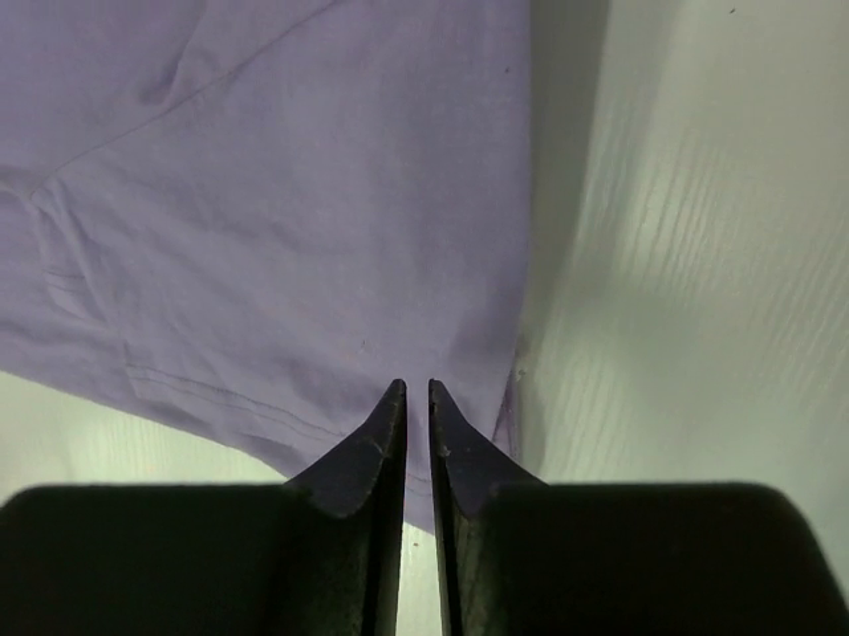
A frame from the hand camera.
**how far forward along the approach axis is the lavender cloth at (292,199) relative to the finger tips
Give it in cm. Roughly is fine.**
About 8 cm.

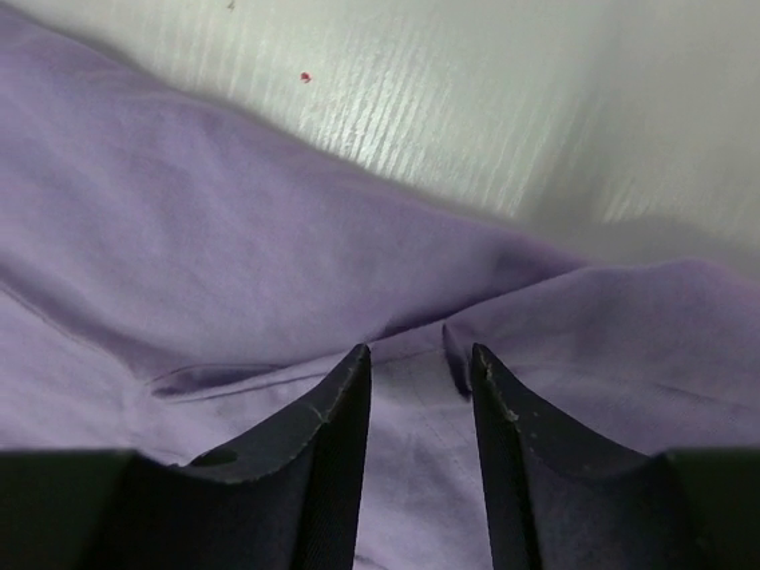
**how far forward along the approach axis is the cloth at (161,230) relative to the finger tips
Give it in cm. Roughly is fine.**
About 4 cm.

